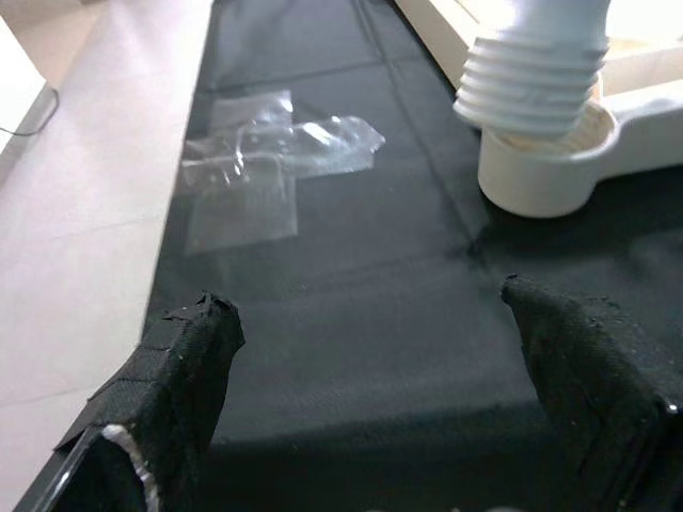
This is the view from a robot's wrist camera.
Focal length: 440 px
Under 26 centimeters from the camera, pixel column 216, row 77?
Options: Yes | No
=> No
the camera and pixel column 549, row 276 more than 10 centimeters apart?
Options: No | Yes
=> Yes
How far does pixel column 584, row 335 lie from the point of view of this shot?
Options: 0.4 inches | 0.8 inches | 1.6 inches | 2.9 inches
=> 2.9 inches
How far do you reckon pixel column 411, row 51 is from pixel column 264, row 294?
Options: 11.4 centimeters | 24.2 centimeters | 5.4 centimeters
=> 24.2 centimeters
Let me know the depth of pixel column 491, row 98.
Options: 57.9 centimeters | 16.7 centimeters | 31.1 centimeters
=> 16.7 centimeters
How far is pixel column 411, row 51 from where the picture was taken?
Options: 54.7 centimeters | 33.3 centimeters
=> 33.3 centimeters
